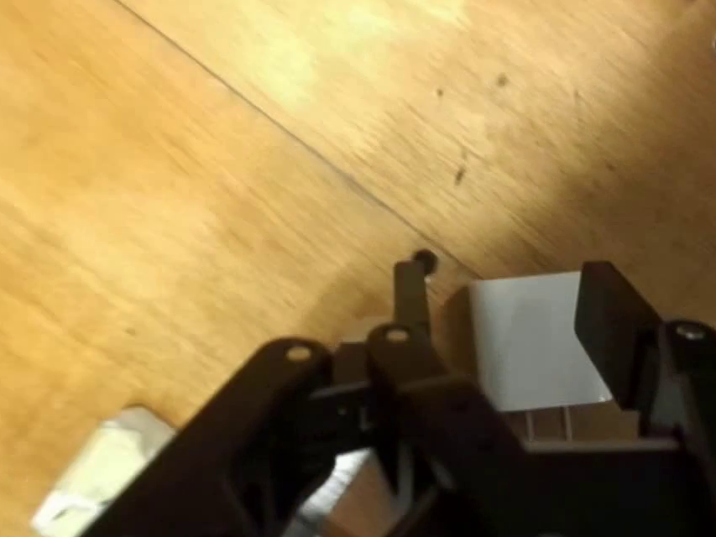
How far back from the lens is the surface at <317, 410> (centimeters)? Looks like 11.5 centimeters.
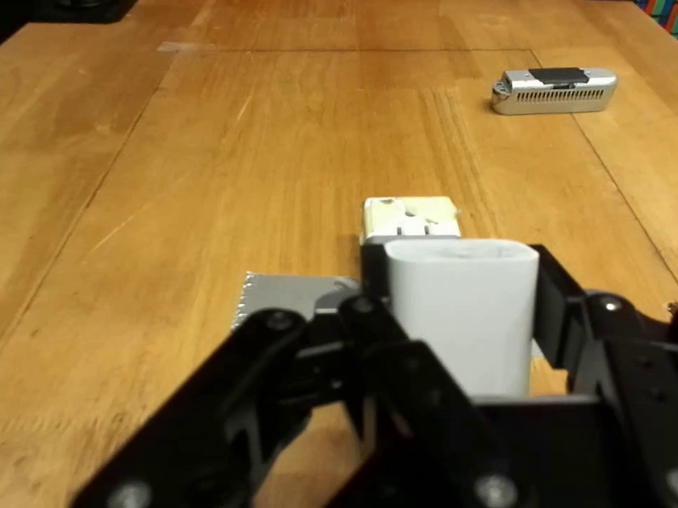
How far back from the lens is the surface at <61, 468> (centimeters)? Looks like 19.1 centimeters.
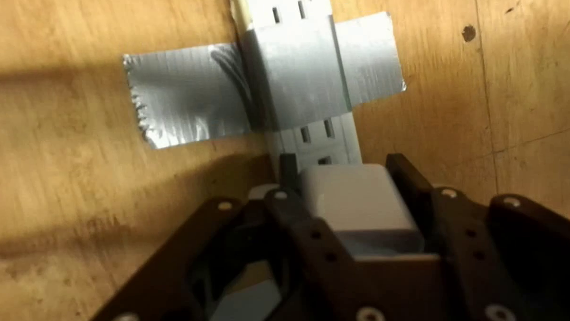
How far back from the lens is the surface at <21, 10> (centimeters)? Looks like 16.3 centimeters.
